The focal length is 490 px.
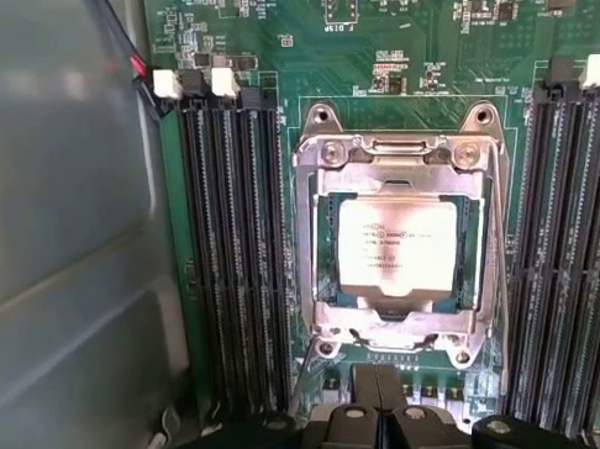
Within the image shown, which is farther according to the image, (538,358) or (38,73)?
(538,358)

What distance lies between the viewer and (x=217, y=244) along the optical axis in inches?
7.74

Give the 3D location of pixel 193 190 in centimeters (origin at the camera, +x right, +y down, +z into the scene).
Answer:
(-4.1, -1.3, 19.3)

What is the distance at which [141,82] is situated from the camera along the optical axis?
0.173 m

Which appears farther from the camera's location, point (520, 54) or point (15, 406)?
point (520, 54)

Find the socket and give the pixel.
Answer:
(399,154)

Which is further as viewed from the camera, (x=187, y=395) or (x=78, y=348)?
(x=187, y=395)

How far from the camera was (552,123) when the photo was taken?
158 millimetres

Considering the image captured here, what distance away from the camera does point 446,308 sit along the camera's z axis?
0.591 feet

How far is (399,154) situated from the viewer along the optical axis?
17.0 cm

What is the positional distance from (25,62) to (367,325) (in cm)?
14.0

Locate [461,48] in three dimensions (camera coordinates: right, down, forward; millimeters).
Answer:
(54, -59, 161)

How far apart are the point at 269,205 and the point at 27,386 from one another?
9.8 centimetres

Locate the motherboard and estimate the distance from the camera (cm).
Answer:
(458, 26), 16.0 cm

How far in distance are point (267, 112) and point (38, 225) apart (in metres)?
0.082

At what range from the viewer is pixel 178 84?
0.562ft

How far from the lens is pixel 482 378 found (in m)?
0.193

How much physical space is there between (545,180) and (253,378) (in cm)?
14.4

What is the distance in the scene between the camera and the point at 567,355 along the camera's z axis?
17.9 cm
